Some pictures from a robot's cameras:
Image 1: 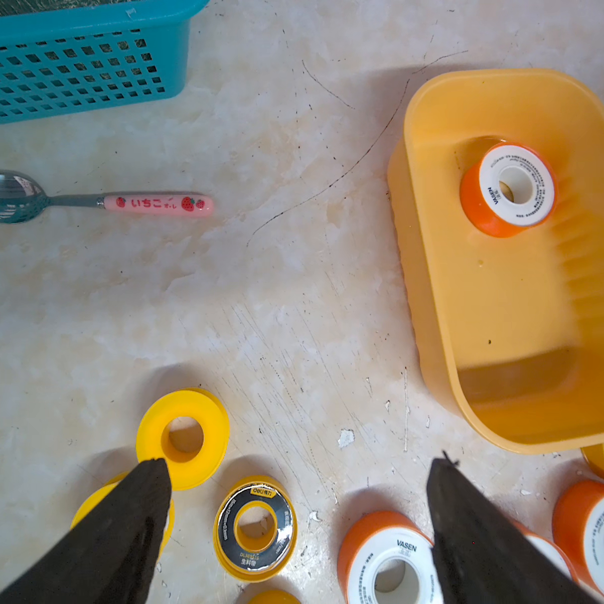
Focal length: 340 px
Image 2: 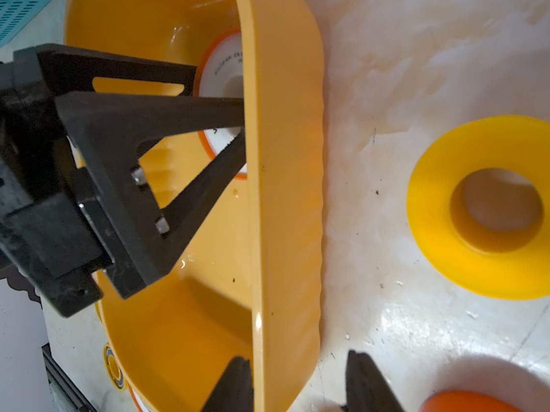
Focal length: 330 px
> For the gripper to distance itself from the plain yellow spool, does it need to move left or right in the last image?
Left
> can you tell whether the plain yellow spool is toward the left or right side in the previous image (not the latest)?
Left
